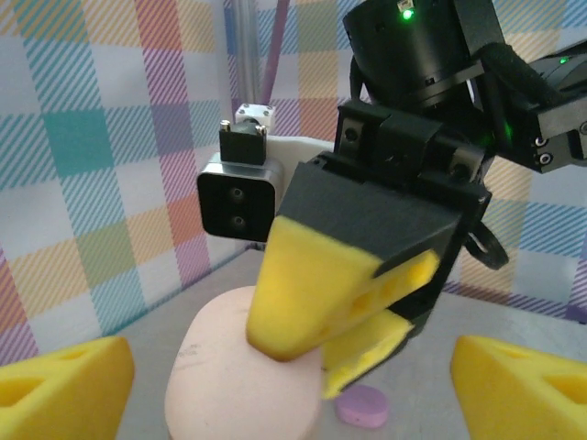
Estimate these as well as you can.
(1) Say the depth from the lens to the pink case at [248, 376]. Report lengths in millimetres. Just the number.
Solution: 94
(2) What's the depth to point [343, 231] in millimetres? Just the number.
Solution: 106
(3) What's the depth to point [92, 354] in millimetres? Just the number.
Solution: 78
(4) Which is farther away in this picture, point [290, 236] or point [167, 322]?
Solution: point [167, 322]
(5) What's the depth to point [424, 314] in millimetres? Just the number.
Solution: 145
